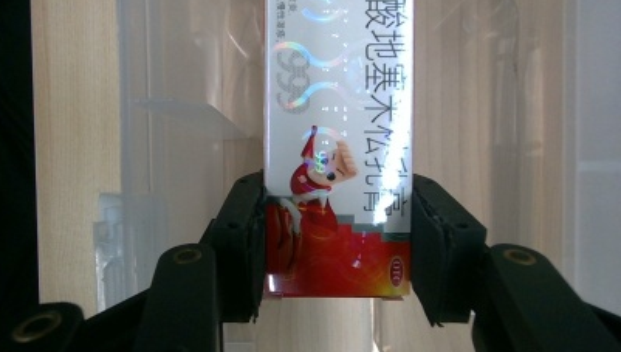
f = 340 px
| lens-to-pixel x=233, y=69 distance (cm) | 19.4 |
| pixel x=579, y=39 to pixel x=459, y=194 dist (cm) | 11.7 |
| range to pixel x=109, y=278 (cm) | 19.5 |
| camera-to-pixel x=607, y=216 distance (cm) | 20.4 |
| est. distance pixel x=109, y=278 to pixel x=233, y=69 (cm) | 14.3 |
